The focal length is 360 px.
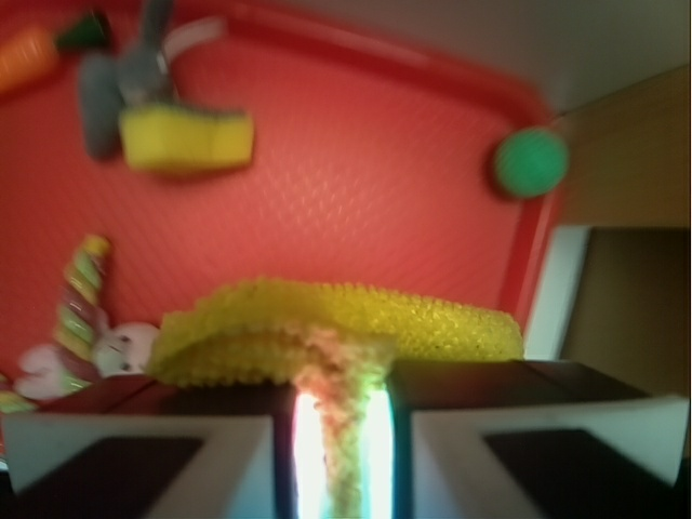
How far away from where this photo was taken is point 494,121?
23.3cm

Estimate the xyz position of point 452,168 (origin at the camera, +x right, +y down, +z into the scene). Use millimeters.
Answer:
(82, -64, 234)

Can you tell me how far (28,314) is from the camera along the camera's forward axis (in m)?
0.212

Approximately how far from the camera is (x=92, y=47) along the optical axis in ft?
0.637

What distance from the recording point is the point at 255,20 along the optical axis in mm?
202

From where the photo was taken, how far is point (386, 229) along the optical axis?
23.3 centimetres

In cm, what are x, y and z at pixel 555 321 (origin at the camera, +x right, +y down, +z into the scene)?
(16.6, 4.2, 25.3)

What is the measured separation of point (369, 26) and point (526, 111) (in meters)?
0.115

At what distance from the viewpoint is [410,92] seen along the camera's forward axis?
0.737 feet

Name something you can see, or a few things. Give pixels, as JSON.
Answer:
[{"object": "yellow cloth", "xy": [346, 330]}]

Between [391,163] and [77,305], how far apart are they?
21.0 centimetres

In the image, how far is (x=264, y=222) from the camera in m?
0.223

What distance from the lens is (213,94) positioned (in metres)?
0.211

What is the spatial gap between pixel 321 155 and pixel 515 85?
0.442ft

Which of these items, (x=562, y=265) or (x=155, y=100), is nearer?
(x=155, y=100)

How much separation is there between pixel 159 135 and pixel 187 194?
5.0cm
